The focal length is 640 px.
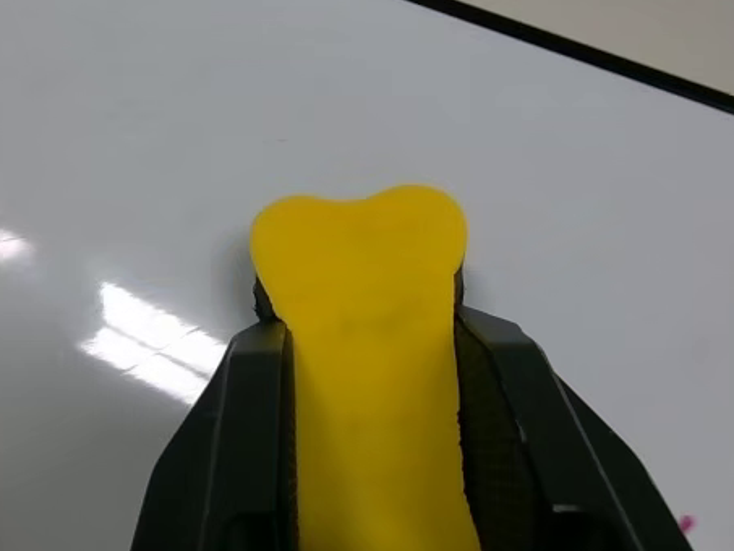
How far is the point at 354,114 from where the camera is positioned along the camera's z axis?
126 mm

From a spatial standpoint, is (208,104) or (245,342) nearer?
(245,342)

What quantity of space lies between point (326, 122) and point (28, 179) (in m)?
0.06

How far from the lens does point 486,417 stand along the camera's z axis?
8.0 cm

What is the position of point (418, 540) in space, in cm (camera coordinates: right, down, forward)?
(0.7, 3.4, 8.2)

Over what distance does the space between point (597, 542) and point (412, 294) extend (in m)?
0.04

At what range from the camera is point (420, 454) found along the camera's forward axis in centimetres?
8.7

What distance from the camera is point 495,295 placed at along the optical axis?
0.11 meters

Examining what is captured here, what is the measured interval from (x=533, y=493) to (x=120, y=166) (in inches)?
3.71

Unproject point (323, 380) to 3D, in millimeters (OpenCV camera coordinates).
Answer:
(-6, 15, 90)

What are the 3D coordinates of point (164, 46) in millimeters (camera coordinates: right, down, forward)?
(-42, -48, 129)

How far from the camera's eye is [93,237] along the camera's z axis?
114 millimetres

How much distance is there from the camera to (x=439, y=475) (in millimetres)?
86

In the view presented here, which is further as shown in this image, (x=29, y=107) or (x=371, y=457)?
(x=29, y=107)

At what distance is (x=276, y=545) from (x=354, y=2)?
11.2cm

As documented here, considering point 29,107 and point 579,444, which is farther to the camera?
point 29,107

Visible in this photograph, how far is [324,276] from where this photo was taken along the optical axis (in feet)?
0.33

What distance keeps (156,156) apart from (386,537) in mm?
81

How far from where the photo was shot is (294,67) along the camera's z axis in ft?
0.42

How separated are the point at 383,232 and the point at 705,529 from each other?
6.7cm

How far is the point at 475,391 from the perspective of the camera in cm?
8.5
